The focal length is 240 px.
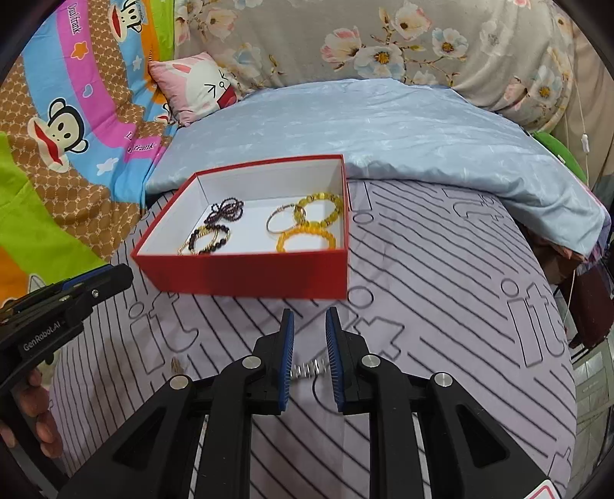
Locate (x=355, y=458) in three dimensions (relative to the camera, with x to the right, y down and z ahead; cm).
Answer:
(3.4, 14.6, 12.5)

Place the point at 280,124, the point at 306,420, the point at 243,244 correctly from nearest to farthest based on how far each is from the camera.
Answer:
the point at 306,420 < the point at 243,244 < the point at 280,124

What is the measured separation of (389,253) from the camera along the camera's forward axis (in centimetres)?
24.9

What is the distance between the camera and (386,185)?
339 mm

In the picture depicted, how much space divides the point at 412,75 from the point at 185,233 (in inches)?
43.02

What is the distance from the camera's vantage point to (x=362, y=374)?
0.241 feet

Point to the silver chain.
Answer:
(307, 370)

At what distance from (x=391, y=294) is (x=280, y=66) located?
3.573 feet

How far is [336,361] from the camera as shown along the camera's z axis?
83mm

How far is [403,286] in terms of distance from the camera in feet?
0.718

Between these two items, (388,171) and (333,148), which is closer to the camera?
(388,171)

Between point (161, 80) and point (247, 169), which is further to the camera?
point (161, 80)

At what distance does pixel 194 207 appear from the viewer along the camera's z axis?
1.086 feet

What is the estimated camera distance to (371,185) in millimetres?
342

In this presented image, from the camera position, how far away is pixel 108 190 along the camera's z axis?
1.201 feet

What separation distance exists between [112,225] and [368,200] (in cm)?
51.8

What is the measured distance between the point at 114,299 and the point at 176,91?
0.826 m

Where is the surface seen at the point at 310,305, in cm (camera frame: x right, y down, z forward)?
(0.2, 4.4, 21.9)
